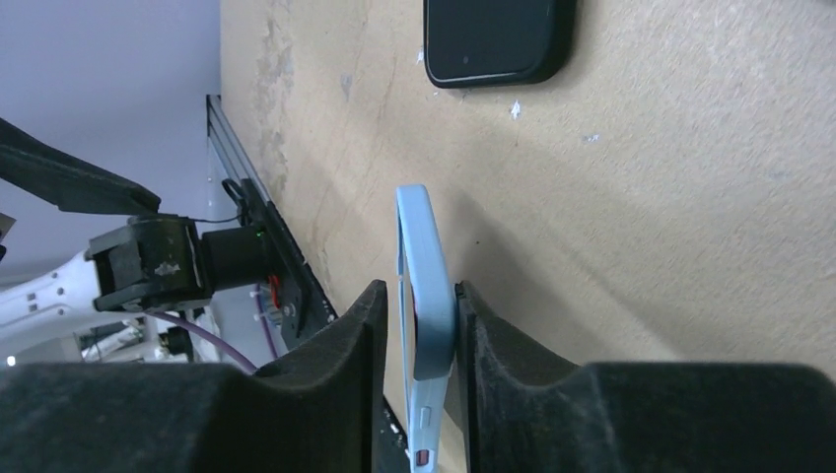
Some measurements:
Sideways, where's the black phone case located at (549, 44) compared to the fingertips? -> 4.2 centimeters to the right
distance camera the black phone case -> around 14.1 centimeters
